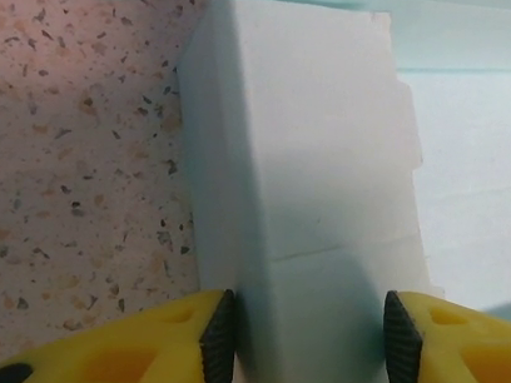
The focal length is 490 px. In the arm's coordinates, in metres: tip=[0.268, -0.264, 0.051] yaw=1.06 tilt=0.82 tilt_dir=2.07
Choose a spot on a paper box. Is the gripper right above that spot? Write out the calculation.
Paper box: at (425, 100)
Where the gripper would land: (310, 317)
Gap right in the image ≈ 0.064 m
Gap up in the image ≈ 0.061 m
Image right, in the arm's axes = (cos(yaw), sin(yaw)) = (cos(1.06), sin(1.06)) = (0.489, 0.872)
Image up, in the arm's axes = (-sin(yaw), cos(yaw)) = (-0.872, 0.489)
Move = gap right × image right + gap up × image up = 0.064 × (0.489, 0.872) + 0.061 × (-0.872, 0.489) = (-0.022, 0.086) m
Target = tip + move = (0.268, -0.264) + (-0.022, 0.086) = (0.246, -0.178) m
Length of the move = √((-0.022)² + 0.086²) = 0.089 m
Lined up (within 0.02 m)? 0.089 ≥ 0.02, so no
